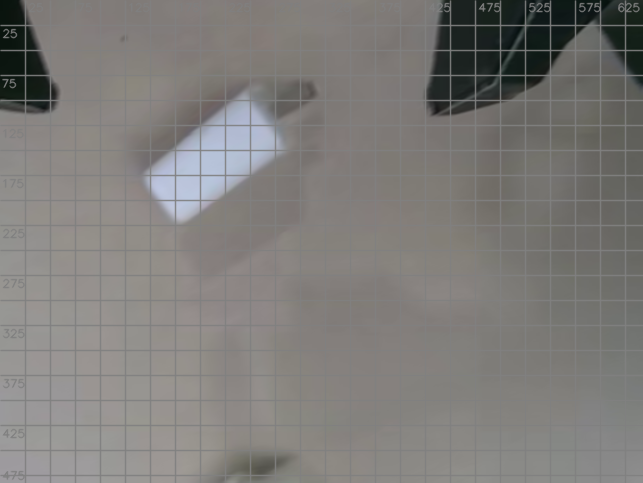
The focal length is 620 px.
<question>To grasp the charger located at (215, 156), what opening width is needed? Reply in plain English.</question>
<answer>I'd say 2.2cm.</answer>
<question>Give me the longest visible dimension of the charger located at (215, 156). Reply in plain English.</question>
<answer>It measures roughly 6.6cm.</answer>
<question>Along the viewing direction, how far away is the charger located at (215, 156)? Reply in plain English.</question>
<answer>19.3cm from the camera.</answer>
